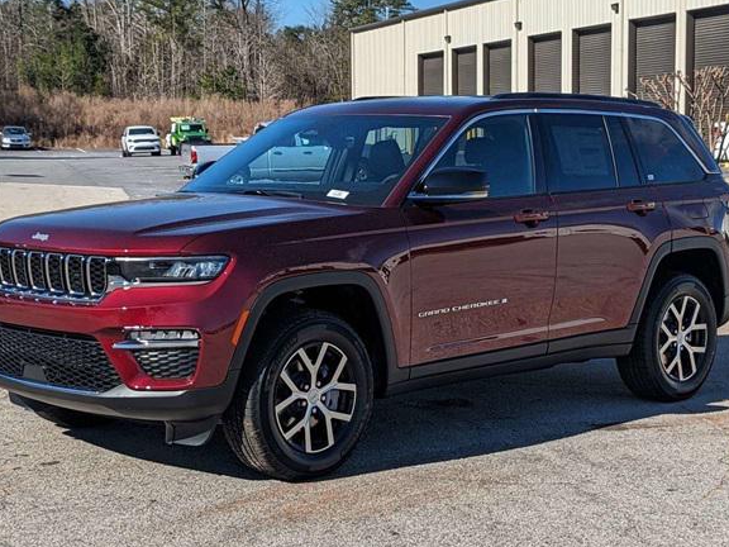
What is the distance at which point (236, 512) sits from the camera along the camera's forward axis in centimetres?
502

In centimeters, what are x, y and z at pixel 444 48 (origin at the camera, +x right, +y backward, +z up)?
(375, -5346, 1049)

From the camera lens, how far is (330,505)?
16.9 ft

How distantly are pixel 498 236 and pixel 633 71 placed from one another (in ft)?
128

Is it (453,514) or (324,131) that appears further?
(324,131)

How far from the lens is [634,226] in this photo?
272 inches

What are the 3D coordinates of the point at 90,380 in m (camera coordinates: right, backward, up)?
(-1.23, -5.13, -0.48)

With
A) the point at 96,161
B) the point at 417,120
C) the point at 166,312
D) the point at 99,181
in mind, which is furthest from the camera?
the point at 96,161

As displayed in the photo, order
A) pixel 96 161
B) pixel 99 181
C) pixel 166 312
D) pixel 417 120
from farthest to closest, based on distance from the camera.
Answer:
pixel 96 161, pixel 99 181, pixel 417 120, pixel 166 312

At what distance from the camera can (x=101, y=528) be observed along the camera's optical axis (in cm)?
483

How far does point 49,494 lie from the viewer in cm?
528

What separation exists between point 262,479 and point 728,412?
3151mm

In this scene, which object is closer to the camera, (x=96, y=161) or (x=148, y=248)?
(x=148, y=248)

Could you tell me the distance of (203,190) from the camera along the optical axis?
255 inches

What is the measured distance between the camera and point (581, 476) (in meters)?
5.62

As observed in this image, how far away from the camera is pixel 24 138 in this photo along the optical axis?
77.8 meters

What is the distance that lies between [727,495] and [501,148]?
2244 millimetres

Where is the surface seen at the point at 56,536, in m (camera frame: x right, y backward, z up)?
(-1.28, -4.74, -1.09)

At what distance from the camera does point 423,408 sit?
7.01 metres

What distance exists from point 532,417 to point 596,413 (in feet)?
1.45

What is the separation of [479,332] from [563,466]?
834mm

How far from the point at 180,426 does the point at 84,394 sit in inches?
17.9

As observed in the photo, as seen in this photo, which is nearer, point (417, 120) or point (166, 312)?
point (166, 312)
